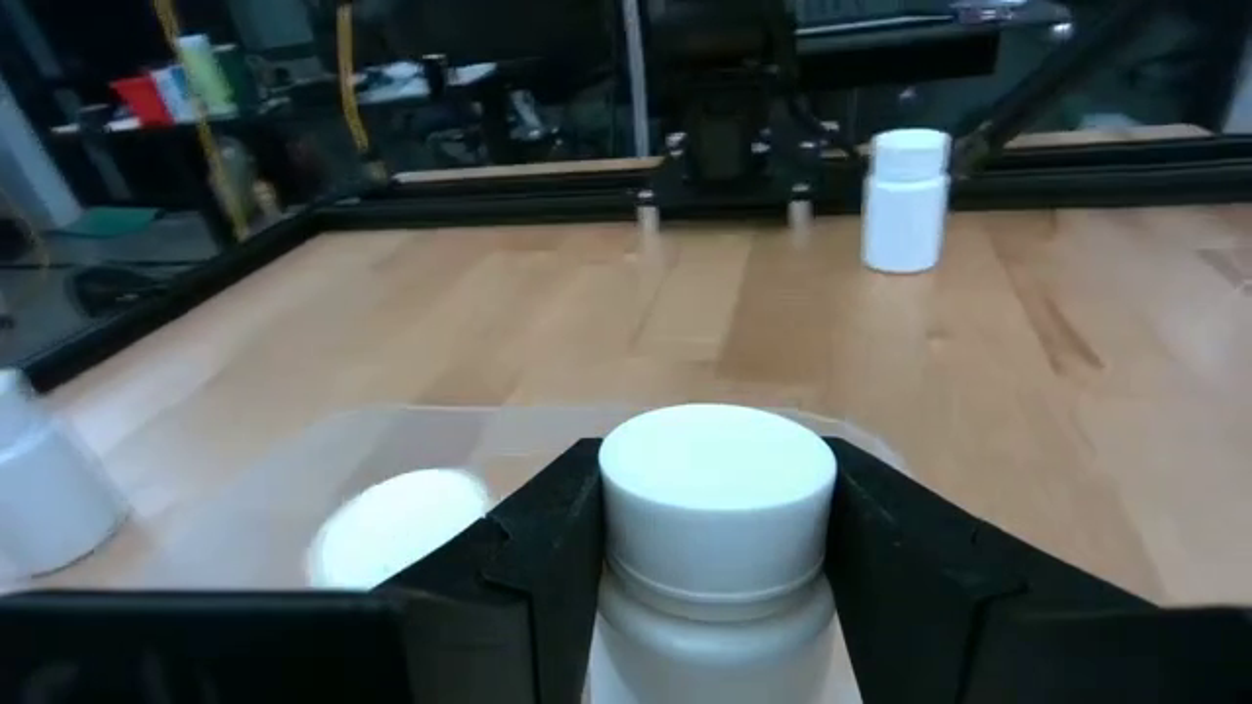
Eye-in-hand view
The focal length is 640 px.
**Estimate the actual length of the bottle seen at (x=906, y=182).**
About 7.7 cm

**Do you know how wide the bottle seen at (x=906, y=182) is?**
About 4.3 cm

